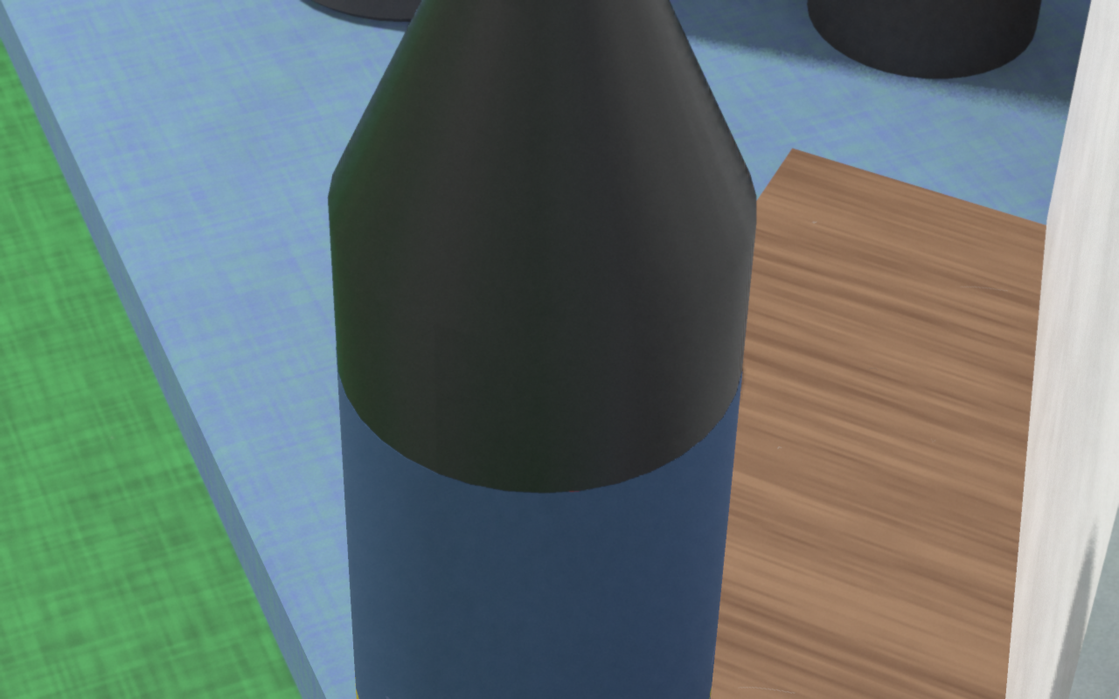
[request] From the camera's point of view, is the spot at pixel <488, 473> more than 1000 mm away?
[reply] no
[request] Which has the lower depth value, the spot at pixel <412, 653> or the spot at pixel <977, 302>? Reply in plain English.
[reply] Depth-wise, of the spot at pixel <412, 653> and the spot at pixel <977, 302>, the nearer is the spot at pixel <412, 653>.
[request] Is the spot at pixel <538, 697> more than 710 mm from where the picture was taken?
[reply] no
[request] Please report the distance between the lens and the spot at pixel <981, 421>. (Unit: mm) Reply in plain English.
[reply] Looking through the camera, the spot at pixel <981, 421> is about 655 mm away.
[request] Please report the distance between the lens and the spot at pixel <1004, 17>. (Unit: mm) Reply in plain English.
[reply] The estimated depth of the spot at pixel <1004, 17> from the camera is 764 mm.
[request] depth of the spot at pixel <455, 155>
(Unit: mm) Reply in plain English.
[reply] The distance from the camera to the spot at pixel <455, 155> comes out to 393 mm.
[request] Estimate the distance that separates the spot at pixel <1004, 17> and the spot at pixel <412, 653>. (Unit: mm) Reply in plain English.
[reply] Between the spot at pixel <1004, 17> and the spot at pixel <412, 653>, the distance is 380 mm.
